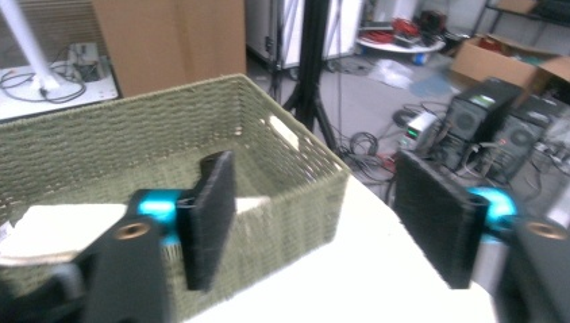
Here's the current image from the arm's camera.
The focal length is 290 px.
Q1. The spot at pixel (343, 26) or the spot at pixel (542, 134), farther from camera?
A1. spot at pixel (343, 26)

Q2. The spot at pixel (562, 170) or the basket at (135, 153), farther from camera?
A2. spot at pixel (562, 170)

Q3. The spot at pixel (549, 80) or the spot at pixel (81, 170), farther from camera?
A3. spot at pixel (549, 80)

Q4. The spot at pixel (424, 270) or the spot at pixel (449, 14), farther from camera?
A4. spot at pixel (449, 14)

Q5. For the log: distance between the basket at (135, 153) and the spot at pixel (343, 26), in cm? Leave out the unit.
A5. 205

